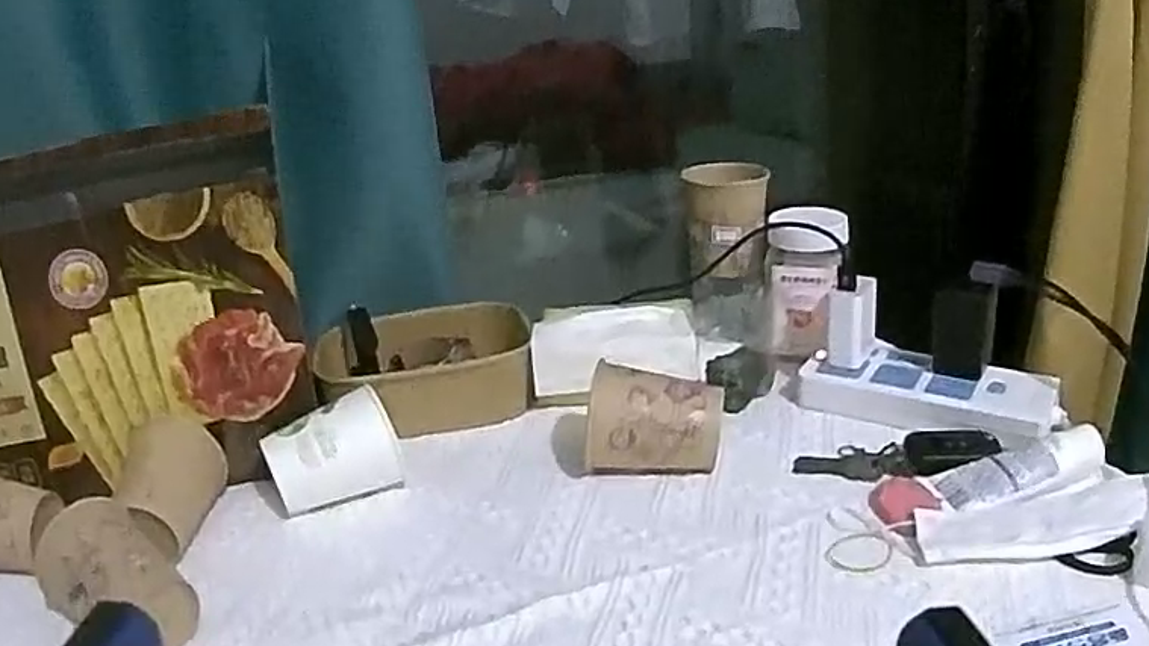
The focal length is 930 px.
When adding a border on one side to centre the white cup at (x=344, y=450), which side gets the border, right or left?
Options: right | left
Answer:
left
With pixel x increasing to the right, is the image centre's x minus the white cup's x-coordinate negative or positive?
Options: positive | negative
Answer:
positive
